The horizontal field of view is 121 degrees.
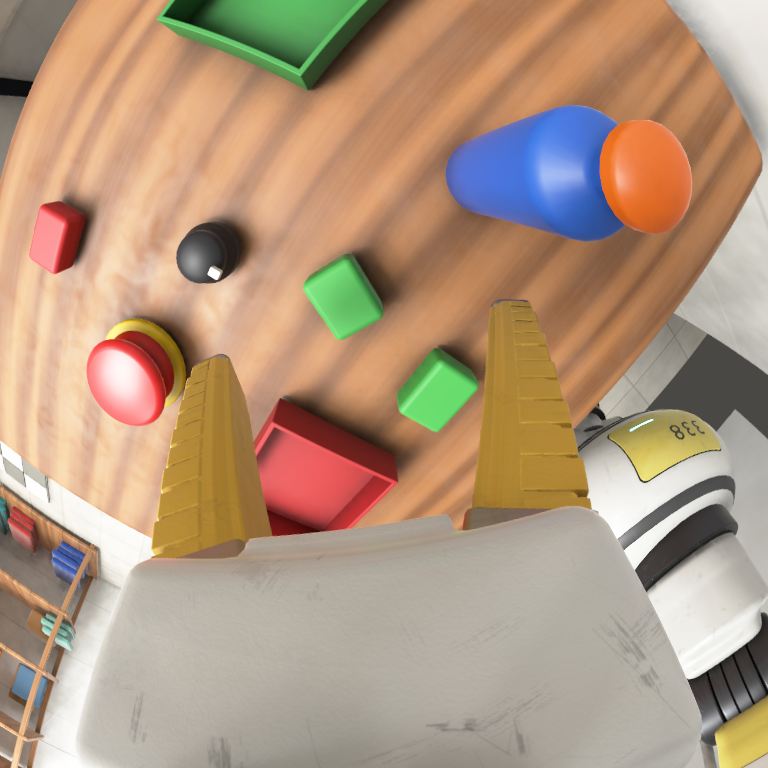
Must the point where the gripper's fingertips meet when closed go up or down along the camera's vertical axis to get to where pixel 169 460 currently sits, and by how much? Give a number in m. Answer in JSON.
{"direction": "down", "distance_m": 0.037}

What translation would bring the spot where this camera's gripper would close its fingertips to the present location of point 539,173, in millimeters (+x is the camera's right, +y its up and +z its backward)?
(65, 58, 64)

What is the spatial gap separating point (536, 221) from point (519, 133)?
36 millimetres

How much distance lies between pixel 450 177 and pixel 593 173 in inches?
5.25

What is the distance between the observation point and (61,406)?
0.931ft

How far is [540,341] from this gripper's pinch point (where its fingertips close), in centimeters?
8.3

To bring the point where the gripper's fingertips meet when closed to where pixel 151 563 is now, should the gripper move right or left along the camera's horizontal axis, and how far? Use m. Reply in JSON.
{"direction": "left", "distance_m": 0.030}

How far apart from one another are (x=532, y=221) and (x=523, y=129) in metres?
0.04

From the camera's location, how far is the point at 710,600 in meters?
0.21

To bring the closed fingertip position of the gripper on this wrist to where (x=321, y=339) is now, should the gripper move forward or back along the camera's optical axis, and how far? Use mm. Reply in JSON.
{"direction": "forward", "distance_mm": 104}

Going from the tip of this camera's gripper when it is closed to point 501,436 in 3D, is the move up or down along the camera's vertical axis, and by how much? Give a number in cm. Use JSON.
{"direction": "down", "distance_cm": 2.7}

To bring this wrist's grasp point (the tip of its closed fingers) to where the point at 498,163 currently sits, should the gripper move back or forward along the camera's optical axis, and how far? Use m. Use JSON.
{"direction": "back", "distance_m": 0.040}

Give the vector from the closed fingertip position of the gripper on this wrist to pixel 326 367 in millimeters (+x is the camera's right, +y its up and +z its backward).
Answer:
(-35, -2, -116)

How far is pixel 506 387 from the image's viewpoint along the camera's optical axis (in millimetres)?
96

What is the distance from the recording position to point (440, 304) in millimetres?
263

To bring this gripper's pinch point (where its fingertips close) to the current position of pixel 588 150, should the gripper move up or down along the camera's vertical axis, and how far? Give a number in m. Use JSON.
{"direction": "up", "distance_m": 0.063}

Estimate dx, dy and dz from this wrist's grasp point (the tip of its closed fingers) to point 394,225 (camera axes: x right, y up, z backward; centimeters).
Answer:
(1.8, 9.3, -6.5)

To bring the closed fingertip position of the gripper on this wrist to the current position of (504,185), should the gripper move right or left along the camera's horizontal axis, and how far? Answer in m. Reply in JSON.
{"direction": "right", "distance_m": 0.061}

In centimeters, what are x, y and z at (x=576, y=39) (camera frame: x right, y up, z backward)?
(14.4, 25.8, -15.5)

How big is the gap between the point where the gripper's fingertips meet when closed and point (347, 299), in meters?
0.07
